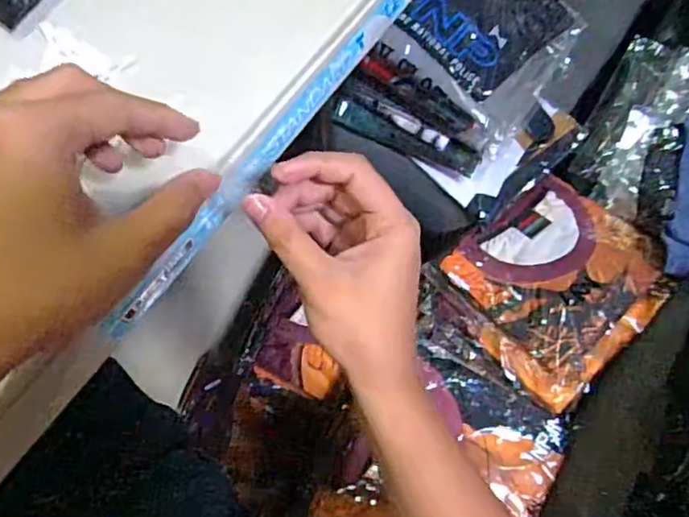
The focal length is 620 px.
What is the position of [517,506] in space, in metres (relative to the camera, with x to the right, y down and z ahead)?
(0.180, 0.259, 0.637)

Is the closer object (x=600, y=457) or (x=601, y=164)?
(x=600, y=457)

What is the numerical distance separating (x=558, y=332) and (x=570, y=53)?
331 millimetres

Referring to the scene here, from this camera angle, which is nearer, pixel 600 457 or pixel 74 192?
pixel 74 192

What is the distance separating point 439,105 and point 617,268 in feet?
0.894

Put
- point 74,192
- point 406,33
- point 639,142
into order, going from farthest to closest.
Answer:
point 639,142 > point 406,33 > point 74,192

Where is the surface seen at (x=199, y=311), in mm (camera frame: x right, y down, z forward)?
(-247, 90, 1056)

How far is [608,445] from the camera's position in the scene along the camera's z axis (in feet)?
2.052

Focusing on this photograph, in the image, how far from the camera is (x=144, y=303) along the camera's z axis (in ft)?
1.180

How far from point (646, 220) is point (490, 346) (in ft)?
0.788

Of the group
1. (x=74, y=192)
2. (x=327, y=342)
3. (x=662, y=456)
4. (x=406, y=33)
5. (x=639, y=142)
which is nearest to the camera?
(x=74, y=192)

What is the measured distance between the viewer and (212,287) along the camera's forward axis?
3.458ft

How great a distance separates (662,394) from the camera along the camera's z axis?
1.958 ft

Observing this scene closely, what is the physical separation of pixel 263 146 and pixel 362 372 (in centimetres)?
15.3

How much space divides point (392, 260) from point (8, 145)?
0.190 m

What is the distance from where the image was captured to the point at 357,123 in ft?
2.454

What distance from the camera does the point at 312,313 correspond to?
34.1 centimetres

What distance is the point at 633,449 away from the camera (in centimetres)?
59.2

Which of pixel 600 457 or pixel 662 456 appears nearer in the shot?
pixel 662 456

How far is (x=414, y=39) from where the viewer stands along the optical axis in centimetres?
62.2

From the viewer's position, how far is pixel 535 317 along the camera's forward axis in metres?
0.668

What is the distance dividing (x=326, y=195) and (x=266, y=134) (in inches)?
2.28

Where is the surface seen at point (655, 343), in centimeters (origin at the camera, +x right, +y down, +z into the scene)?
(33.4, 9.1, 65.2)
